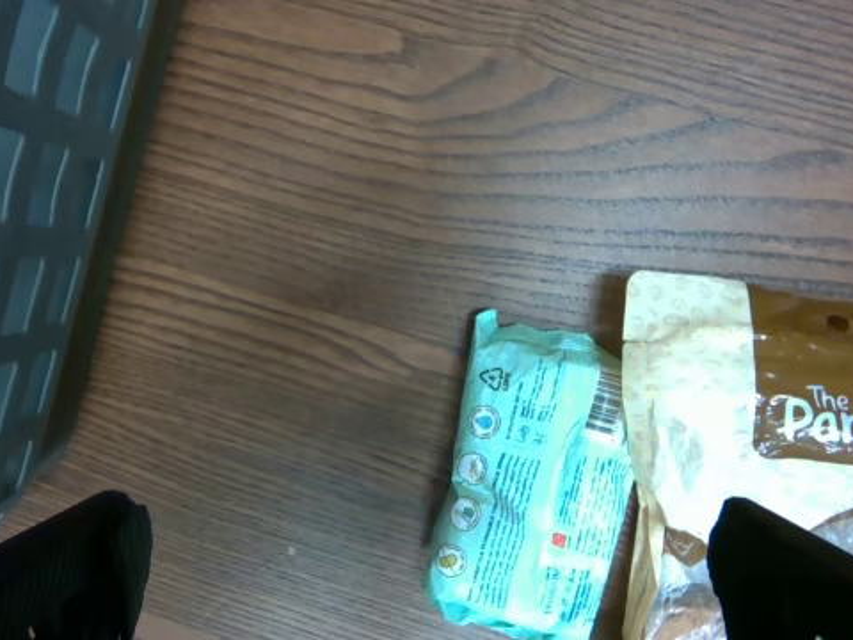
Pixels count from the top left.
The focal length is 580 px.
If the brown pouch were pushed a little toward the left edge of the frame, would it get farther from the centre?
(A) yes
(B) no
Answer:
(B)
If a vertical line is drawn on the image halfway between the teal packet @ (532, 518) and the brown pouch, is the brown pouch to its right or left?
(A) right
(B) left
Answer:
(A)
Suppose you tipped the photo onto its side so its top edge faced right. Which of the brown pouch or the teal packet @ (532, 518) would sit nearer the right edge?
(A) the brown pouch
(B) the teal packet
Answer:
(A)
